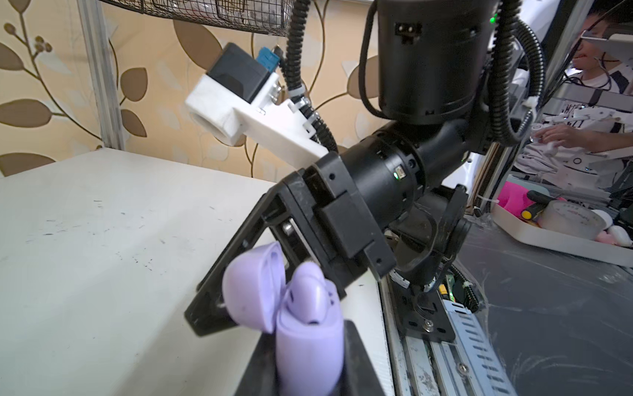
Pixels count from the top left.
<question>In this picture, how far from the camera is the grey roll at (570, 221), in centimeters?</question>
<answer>54.6 cm.</answer>
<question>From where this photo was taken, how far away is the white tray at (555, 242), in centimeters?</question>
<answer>53.9 cm.</answer>
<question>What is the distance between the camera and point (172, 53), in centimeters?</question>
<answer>60.6 cm.</answer>
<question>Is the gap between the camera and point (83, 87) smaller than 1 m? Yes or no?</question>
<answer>Yes.</answer>
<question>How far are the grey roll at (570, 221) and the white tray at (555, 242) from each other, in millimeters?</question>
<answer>57 mm.</answer>
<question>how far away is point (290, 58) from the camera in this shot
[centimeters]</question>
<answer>14.5 cm.</answer>
